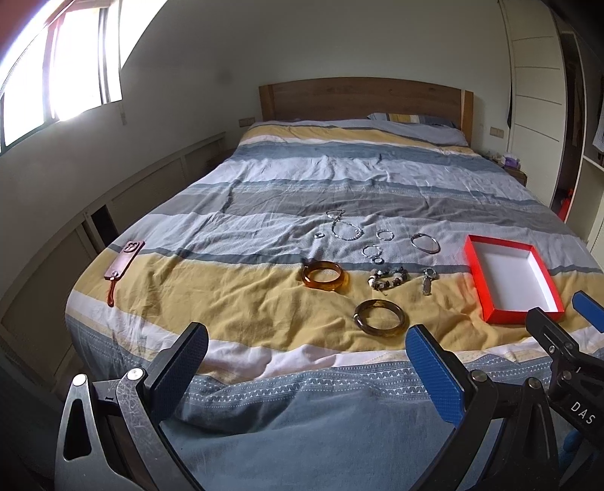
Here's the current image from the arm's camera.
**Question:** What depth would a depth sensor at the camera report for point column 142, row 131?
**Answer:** 106.3 cm

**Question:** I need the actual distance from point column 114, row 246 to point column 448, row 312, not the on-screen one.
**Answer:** 88.8 cm

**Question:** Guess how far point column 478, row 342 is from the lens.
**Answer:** 26.8 cm

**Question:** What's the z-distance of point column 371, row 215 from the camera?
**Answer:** 57.2 cm

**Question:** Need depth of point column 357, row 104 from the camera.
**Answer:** 158.6 cm

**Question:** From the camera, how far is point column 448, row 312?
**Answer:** 31.3 cm

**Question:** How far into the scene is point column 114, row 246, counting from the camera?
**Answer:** 55.7 cm

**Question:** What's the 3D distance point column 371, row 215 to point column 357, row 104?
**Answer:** 155.5 cm

